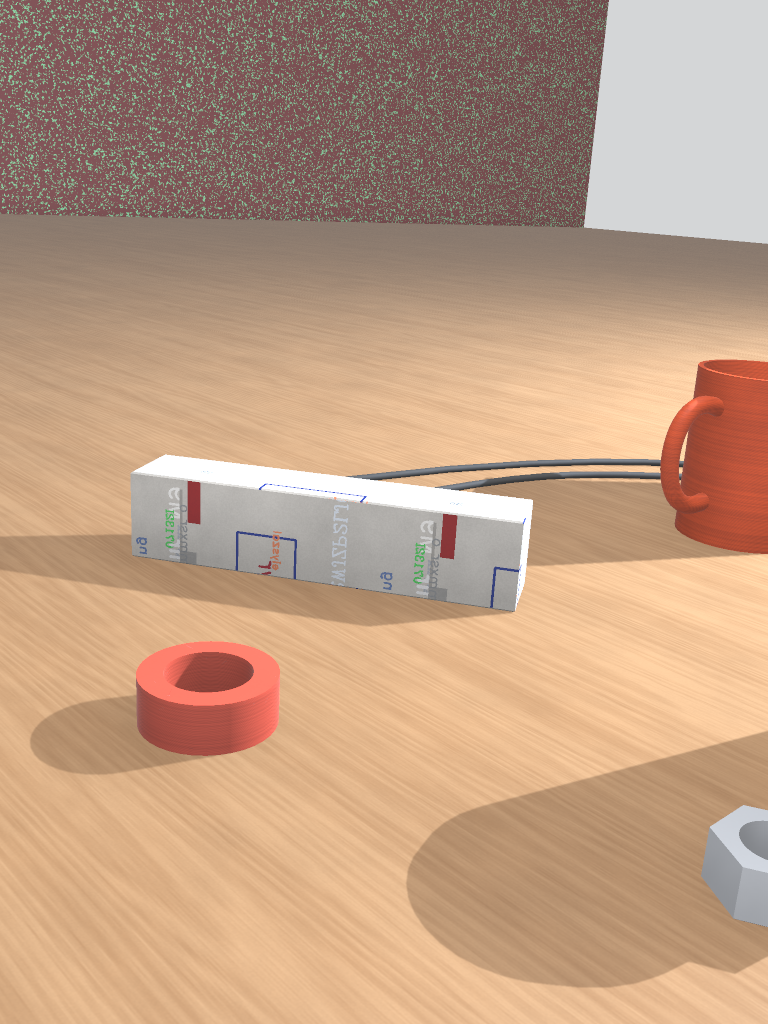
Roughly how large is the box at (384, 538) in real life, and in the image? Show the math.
True size ≈ 19.7 cm
Opposite edges: (131, 506), (526, 556)
Size in pixels = sqrt((526 - 131)^2 + (556 - 506)^2) = 398 px
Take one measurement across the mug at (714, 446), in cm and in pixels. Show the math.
True size ≈ 11.3 cm
Opposite edges: (714, 360), (714, 546)
Size in pixels = 546 - 360 = 186 px
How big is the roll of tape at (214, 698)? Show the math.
True size ≈ 4.9 cm
Opposite edges: (136, 698), (278, 698)
Size in pixels = 278 - 136 = 142 px
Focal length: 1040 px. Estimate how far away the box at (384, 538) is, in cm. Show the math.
Distance from the camera = focal length * true size / size in pixels = 1040 * 19.7 / 398 = 51.5 cm
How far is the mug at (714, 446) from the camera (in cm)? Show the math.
Distance from the camera = focal length * true size / size in pixels = 1040 * 11.3 / 186 = 63.2 cm
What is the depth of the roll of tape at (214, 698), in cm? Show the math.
Distance from the camera = focal length * true size / size in pixels = 1040 * 4.9 / 142 = 35.9 cm
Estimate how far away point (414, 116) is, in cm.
484.3
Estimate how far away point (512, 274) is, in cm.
239.5
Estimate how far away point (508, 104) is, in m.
5.23
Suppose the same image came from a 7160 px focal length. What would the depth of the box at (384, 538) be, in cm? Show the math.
Distance from the camera = focal length * true size / size in pixels = 7160 * 19.7 / 398 = 354.4 cm
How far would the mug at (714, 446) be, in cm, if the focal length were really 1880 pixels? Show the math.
Distance from the camera = focal length * true size / size in pixels = 1880 * 11.3 / 186 = 114.2 cm
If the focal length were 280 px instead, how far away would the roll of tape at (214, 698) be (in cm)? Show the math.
Distance from the camera = focal length * true size / size in pixels = 280 * 4.9 / 142 = 9.7 cm
